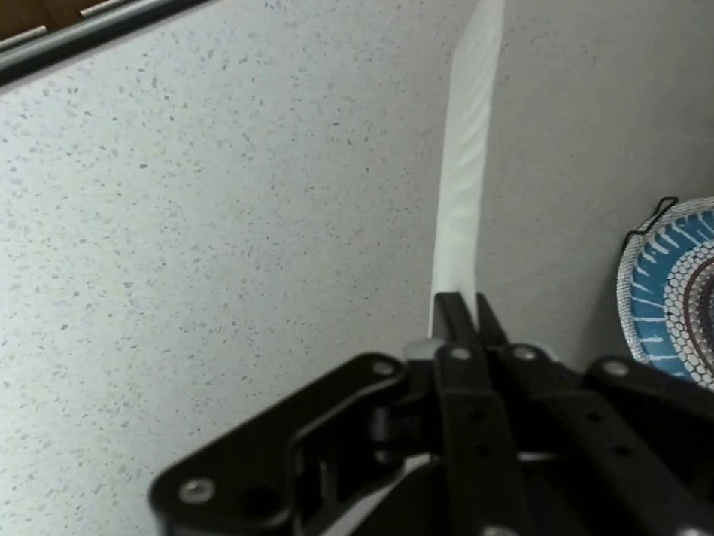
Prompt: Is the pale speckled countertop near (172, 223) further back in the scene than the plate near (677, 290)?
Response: Nope

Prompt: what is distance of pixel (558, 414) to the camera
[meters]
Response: 0.097

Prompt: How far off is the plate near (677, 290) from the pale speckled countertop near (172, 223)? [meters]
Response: 0.636

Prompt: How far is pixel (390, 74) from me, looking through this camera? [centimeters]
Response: 40.1

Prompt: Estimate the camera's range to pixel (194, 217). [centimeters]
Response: 33.4

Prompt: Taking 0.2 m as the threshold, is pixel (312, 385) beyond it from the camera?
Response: Nope

